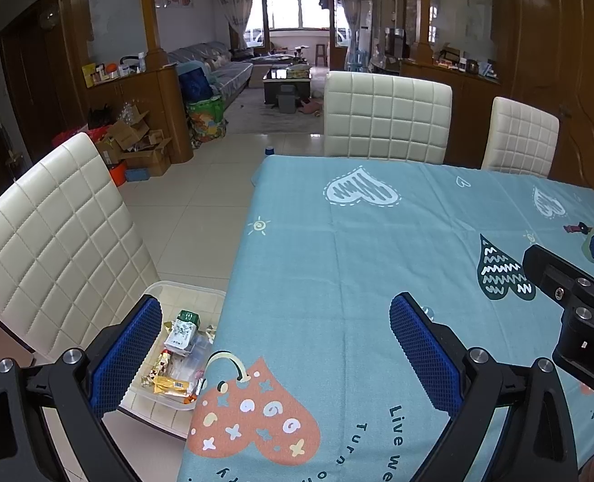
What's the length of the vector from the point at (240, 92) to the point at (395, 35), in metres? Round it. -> roughly 2.75 m
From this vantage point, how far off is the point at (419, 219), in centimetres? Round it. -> Maybe 52 cm.
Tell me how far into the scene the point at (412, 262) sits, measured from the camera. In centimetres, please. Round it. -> About 44 cm from the camera.
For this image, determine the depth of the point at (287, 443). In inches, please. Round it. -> It's roughly 10 in from the lens.
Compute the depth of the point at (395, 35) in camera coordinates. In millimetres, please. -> Looks like 3431 mm.
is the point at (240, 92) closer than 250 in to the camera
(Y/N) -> Y
